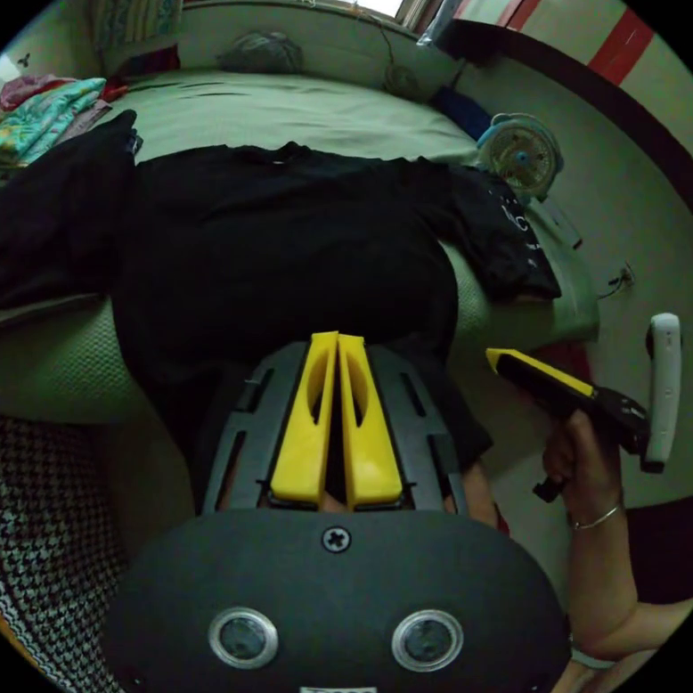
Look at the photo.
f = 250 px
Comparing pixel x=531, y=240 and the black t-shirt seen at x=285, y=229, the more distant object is pixel x=531, y=240.
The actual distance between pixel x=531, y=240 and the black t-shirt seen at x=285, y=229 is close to eighty-six centimetres.
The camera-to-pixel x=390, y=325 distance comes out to fifty-one centimetres.
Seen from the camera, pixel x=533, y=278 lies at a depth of sixty-two centimetres.
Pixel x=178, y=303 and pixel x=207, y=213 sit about twenty-three centimetres from each other.
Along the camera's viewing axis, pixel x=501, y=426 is one hundred forty-one centimetres out.
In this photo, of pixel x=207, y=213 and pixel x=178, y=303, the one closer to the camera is pixel x=178, y=303.
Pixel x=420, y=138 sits one hundred four centimetres from the camera.
